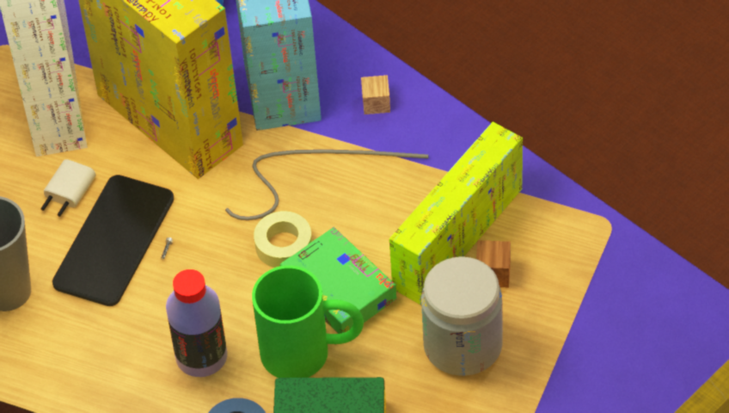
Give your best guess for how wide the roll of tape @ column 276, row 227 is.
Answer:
6 cm
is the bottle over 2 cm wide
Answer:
yes
